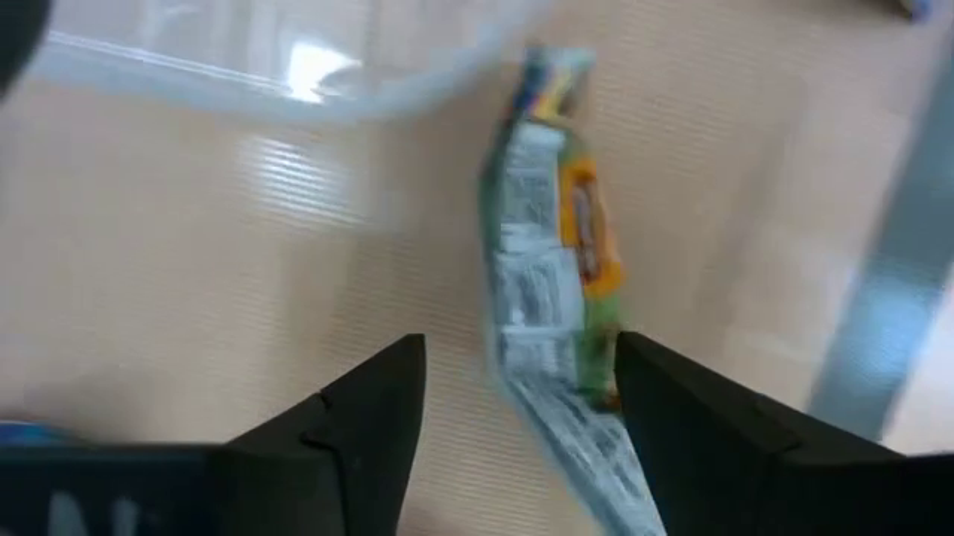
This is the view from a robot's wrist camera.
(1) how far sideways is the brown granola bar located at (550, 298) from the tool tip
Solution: Something like 0.005 m to the right.
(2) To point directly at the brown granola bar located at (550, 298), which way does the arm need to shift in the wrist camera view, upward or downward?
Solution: That's a move up.
